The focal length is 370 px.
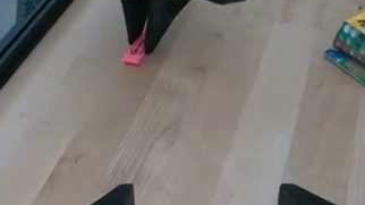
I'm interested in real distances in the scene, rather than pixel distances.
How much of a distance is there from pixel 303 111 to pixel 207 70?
0.10 m

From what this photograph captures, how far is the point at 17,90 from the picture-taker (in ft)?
1.26

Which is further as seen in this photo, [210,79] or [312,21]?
[312,21]

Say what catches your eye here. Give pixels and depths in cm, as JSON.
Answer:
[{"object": "pink eraser", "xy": [135, 53], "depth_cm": 39.1}]

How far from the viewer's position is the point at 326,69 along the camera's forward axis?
1.152 ft

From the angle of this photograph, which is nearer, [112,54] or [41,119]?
[41,119]

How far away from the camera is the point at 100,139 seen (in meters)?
0.33

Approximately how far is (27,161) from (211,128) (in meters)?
0.17

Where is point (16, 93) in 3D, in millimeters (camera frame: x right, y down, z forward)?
(-174, -9, 383)

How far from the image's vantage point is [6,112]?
0.37 meters

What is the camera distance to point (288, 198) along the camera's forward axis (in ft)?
0.32

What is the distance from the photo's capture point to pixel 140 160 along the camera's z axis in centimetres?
31.0

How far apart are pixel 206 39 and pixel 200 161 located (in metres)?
0.15

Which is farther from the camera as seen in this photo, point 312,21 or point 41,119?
point 312,21

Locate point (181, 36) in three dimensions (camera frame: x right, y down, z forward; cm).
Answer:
(-0.1, -7.0, 40.6)

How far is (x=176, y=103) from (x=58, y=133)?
0.374ft

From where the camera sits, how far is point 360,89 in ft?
1.09

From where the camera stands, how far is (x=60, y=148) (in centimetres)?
32.8
